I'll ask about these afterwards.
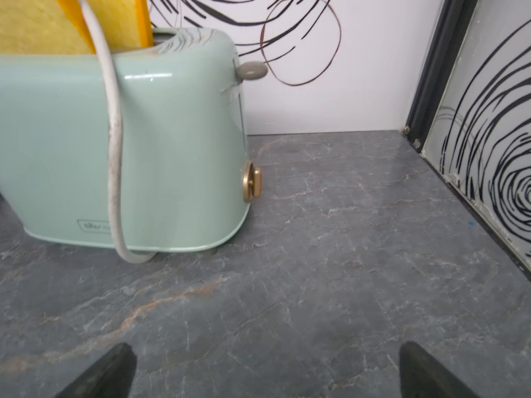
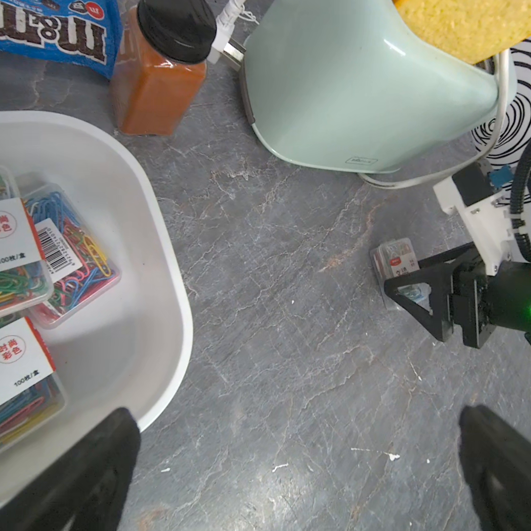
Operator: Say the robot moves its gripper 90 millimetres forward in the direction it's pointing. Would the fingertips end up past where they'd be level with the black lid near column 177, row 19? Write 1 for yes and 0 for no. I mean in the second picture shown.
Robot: 0
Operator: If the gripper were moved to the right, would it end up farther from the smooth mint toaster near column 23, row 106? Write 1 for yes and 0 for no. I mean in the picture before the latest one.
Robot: 1
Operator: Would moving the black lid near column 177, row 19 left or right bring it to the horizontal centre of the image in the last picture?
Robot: right
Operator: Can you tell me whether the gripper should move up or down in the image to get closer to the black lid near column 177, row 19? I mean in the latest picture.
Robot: up
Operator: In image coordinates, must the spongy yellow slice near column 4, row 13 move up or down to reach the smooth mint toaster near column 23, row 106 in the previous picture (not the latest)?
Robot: down
